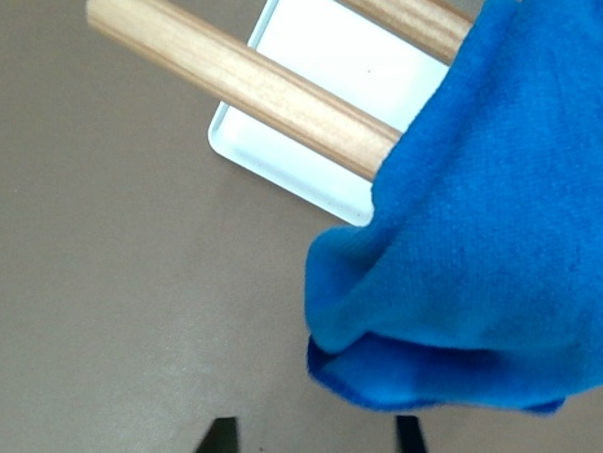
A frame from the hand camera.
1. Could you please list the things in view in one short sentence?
There is a blue cloth, two pieces of wood, a white tray-like object and the dark tips of a gripper on a brownish-grey surface.
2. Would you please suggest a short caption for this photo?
Cloth and wooden rods over a tray
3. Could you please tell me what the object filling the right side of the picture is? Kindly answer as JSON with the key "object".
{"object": "blue cloth"}
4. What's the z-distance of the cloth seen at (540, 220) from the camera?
Estimated at 0.105 m.
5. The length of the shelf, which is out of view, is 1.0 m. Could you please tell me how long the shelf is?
The shelf is 1.0 m long.
